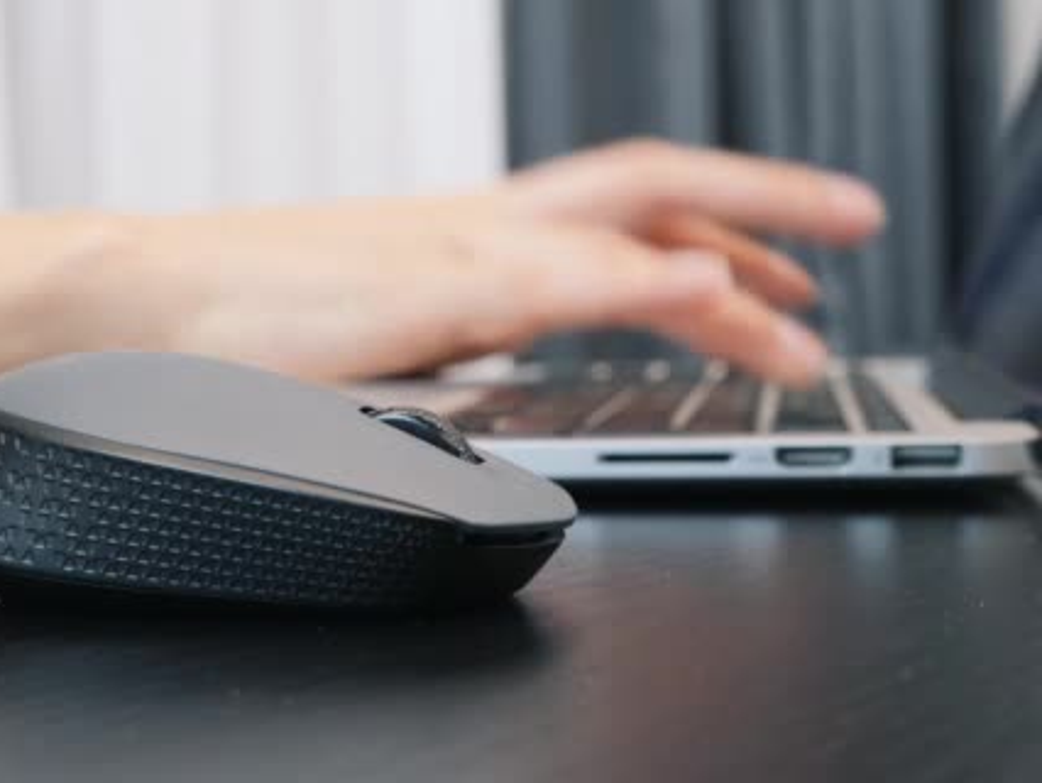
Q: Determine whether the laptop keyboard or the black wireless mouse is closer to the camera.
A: the black wireless mouse
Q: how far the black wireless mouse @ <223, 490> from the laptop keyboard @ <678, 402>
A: 200 mm
